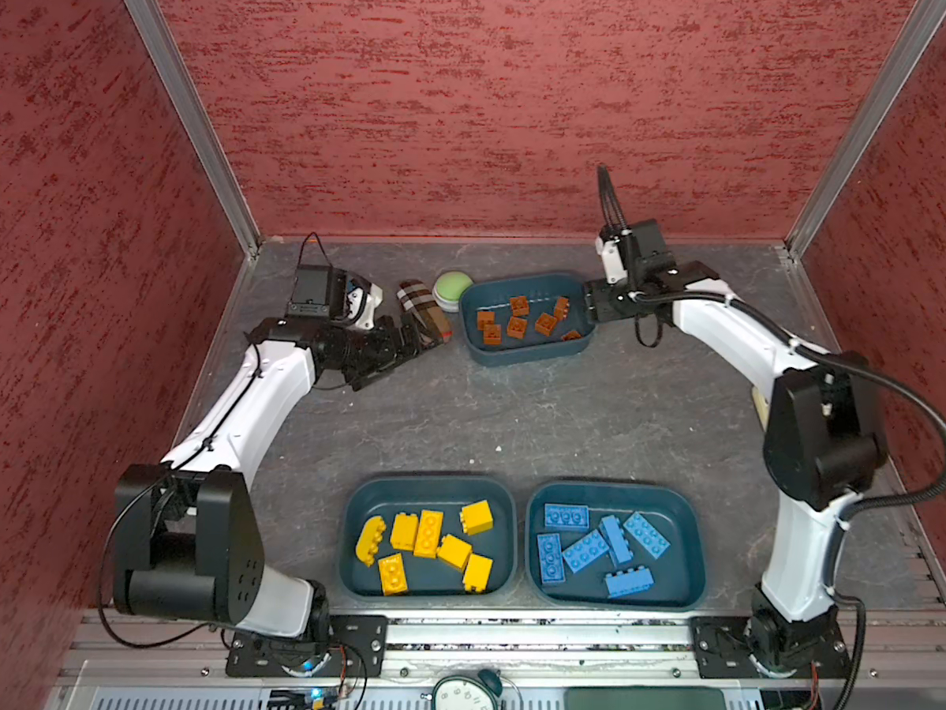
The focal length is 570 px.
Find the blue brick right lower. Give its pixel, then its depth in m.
(655, 542), 0.836 m
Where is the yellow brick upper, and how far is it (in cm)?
(394, 580), 79.4 cm
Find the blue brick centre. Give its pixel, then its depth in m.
(591, 547), 0.818 m
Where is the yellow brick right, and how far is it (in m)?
(476, 517), 0.843 m
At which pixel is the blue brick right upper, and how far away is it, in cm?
(617, 544), 81.6 cm
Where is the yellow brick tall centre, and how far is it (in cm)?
(431, 521), 85.1 cm
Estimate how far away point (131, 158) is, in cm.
87.5
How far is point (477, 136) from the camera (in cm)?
107.6
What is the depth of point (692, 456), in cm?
93.5
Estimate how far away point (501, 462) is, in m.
0.926
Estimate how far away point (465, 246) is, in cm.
124.6
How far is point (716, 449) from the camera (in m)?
0.950
